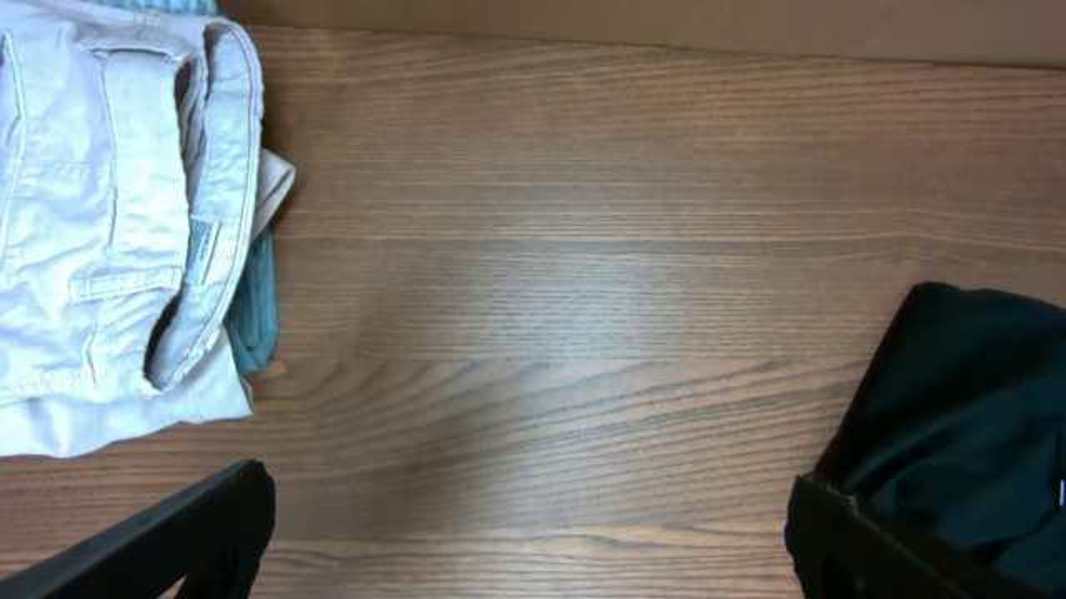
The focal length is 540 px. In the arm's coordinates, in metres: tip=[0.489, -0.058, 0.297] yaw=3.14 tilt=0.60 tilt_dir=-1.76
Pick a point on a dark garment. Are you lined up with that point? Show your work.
Dark garment: pixel (945, 450)
Where the gripper would land if it went straight down: (479, 403)
Error right in the image ≈ 0.343 m
Error up in the image ≈ -0.033 m
Image right, in the arm's axes = (cos(yaw), sin(yaw)) = (cos(3.14), sin(3.14)) = (-1.000, 0.002)
Image up, in the arm's axes = (-sin(yaw), cos(yaw)) = (-0.002, -1.000)
Move = error right * image right + error up * image up = 0.343 * (-1.000, 0.002) + (-0.033) * (-0.002, -1.000) = (-0.343, 0.034) m
New position = tip + move = (0.489, -0.058) + (-0.343, 0.034) = (0.146, -0.024) m
Distance to move = sqrt((-0.343)^2 + 0.034^2) = 0.345 m
Lined up (within 0.02 m)? 0.345 >= 0.02, so no
